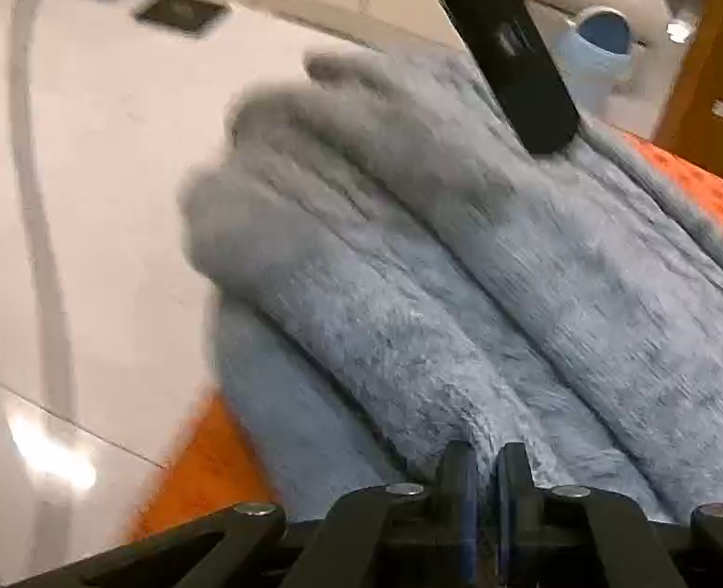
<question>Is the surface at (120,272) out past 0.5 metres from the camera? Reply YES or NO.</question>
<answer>YES</answer>
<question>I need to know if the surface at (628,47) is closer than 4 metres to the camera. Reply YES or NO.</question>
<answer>YES</answer>
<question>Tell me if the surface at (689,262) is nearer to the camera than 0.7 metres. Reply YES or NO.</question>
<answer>YES</answer>
